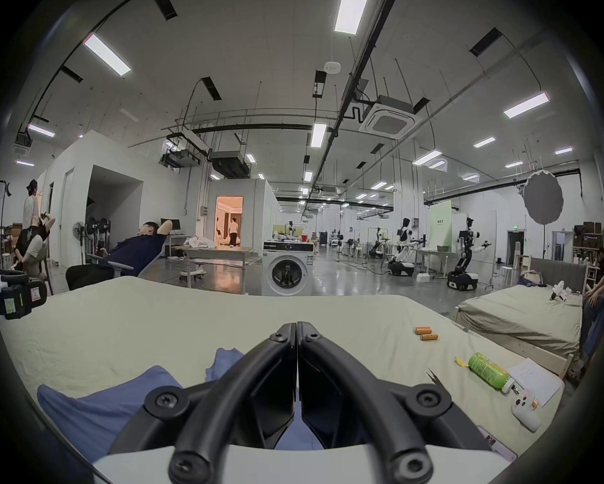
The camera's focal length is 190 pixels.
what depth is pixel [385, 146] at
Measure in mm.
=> Depth: 7171 millimeters.
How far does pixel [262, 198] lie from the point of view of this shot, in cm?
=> Approximately 697.2 centimeters.
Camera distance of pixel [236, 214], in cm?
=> Looks like 723.8 centimeters.
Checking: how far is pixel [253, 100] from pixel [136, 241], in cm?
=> Best guess: 576.9 centimeters.
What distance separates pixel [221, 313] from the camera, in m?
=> 0.736 meters or so.
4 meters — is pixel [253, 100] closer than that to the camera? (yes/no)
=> No.
